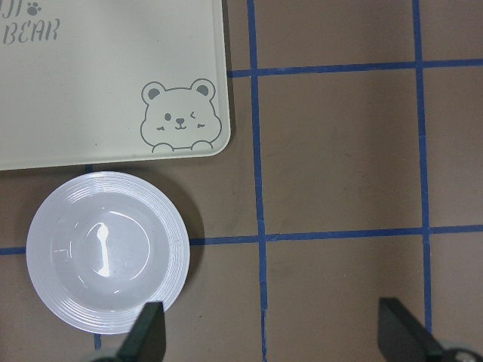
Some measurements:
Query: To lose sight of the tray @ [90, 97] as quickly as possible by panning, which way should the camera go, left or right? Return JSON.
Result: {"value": "right"}
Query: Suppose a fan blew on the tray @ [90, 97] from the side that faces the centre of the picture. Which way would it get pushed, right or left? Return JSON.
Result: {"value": "left"}
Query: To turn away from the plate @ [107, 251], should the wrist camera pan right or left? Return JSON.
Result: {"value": "right"}
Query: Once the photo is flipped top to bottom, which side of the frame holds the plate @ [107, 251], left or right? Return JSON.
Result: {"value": "left"}
